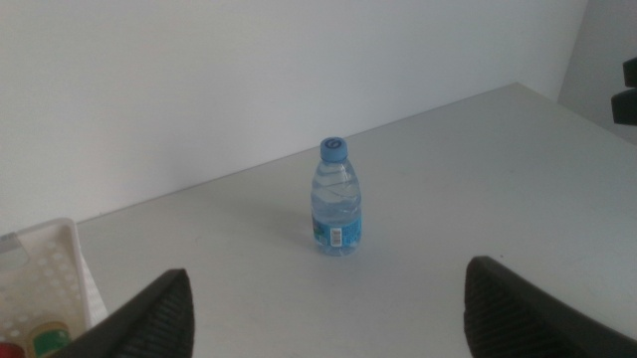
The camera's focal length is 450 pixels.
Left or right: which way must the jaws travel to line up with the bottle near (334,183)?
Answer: right
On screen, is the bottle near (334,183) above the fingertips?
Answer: yes
